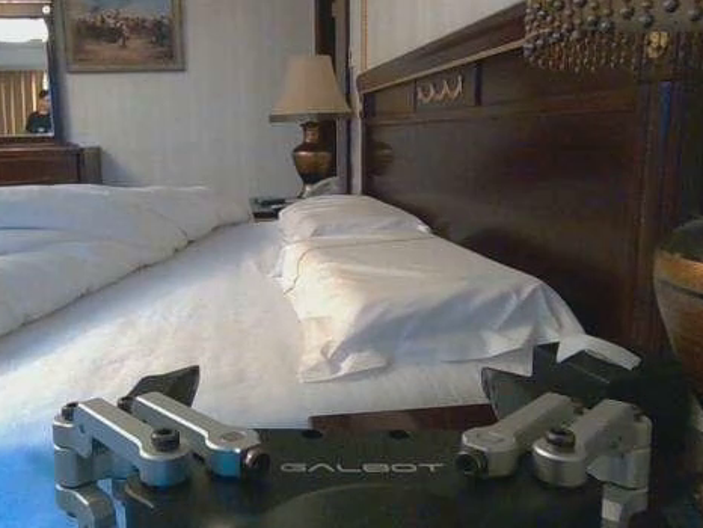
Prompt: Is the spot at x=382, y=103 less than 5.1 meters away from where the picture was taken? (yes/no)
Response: yes

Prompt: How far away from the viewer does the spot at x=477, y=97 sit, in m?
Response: roughly 1.426 meters

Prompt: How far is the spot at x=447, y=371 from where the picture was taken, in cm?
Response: roughly 90.2 centimeters

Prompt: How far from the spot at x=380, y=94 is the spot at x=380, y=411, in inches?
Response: roughly 66.8 inches

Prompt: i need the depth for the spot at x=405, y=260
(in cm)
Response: roughly 119.7 centimeters

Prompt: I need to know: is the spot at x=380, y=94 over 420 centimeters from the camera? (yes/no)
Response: no

